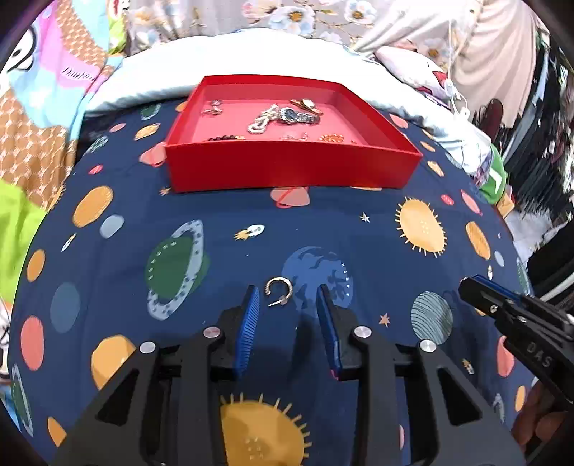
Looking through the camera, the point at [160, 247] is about 14.4 centimetres away.
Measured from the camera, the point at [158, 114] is 27.7 centimetres away.
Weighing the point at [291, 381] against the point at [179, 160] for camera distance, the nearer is the point at [291, 381].
